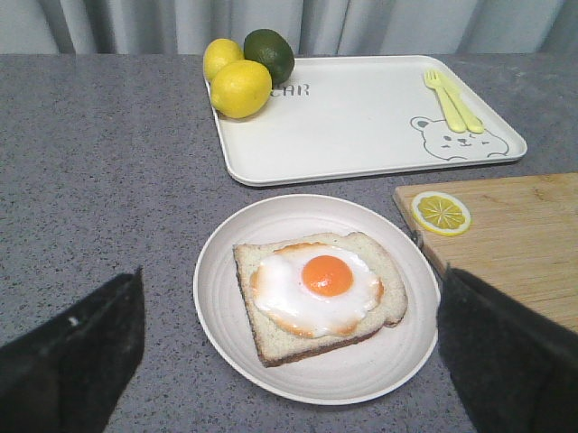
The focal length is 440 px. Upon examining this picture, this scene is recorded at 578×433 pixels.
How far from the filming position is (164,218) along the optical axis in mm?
424

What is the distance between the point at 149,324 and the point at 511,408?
30.9cm

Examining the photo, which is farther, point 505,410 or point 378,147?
point 378,147

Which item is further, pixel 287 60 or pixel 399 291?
pixel 287 60

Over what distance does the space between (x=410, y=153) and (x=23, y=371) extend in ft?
1.69

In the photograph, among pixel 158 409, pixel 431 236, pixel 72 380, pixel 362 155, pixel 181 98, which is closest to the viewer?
pixel 72 380

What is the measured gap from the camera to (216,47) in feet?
1.90

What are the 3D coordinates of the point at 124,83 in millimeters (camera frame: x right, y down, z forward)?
(-218, -149, 588)

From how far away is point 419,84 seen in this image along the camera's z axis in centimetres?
66.7

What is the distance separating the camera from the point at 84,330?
0.08m

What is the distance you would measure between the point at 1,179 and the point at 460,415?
0.46m

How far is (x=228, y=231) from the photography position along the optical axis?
0.40 m

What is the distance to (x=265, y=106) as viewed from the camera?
0.58 metres

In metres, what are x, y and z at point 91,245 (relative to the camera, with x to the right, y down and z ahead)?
(-0.174, 0.043, 0.392)

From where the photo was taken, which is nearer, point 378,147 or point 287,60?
point 378,147

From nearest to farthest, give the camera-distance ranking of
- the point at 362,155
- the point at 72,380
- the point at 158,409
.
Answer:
the point at 72,380, the point at 158,409, the point at 362,155

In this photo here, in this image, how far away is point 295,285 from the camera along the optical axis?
354mm

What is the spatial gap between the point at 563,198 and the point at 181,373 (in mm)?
430

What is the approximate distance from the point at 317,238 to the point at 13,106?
40.1cm

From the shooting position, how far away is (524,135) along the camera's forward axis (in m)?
0.60

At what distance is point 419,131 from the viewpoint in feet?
1.89

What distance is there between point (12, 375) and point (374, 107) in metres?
0.58

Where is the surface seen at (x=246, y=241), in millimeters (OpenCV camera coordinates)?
(-40, 41, 403)
